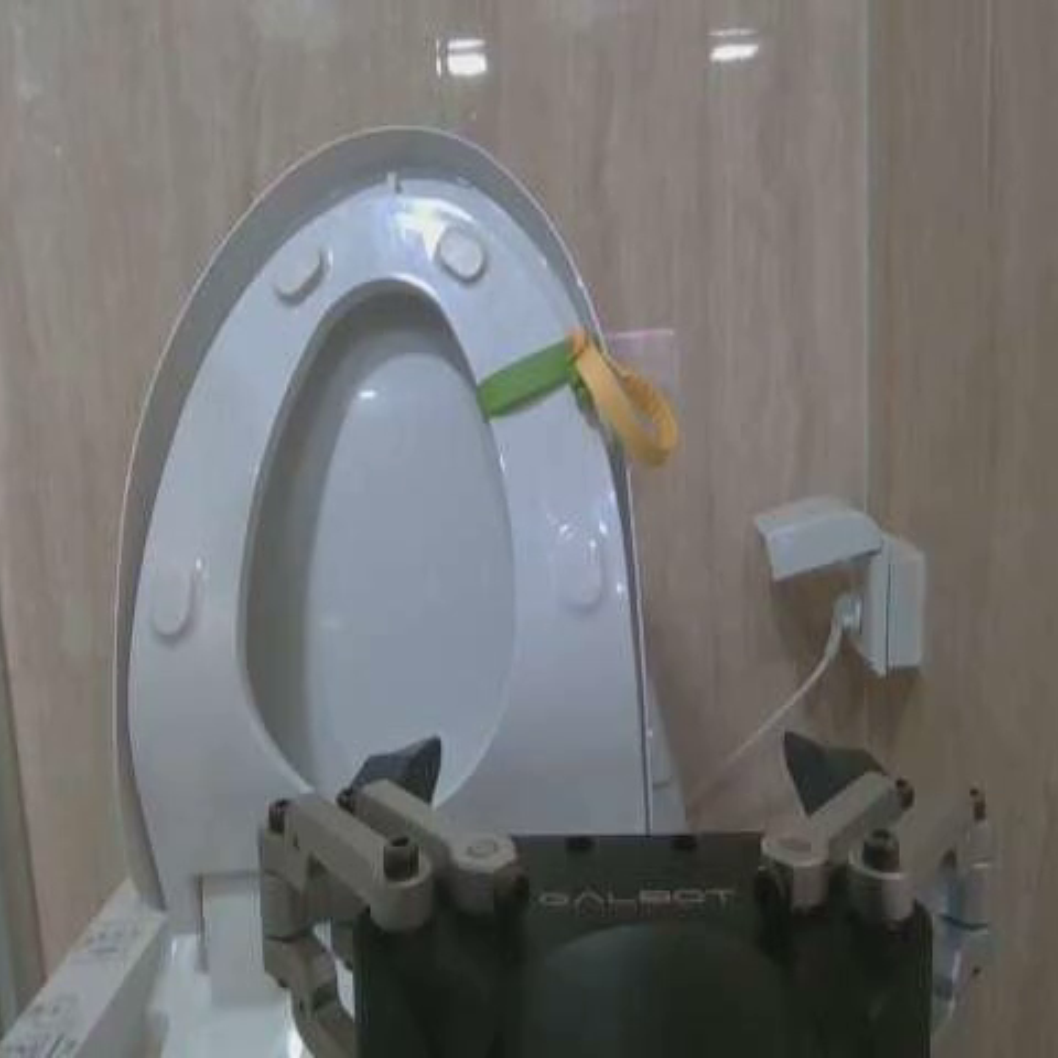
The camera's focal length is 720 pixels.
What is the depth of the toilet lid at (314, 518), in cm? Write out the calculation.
True span ≈ 38.4 cm
Opposite edges: (121, 532), (625, 496)
Span in the image = √((625 − 121)² + (532 − 496)²) = 505 px
Distance from the camera = focal length × true span / span in the image = 720 × 38.4 / 505 = 54.7 cm
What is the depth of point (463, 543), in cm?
58.5
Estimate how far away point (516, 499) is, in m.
0.521
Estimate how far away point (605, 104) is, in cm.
83.3
